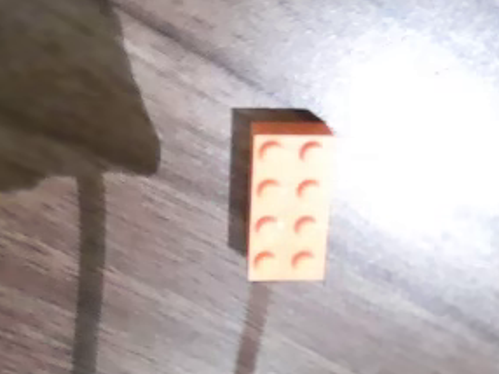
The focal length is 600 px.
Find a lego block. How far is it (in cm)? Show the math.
Location: (292, 151)
Edges: (287, 280), (293, 122)
Apparent span = sqrt((293 - 287)^2 + (280 - 122)^2) = 158 px
Real span: about 3.5 cm
Distance = focal length * real span / apparent span = 600 * 3.5 / 158 = 13.3 cm
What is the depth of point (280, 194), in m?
0.13
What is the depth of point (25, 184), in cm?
13.5
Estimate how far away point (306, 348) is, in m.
0.15
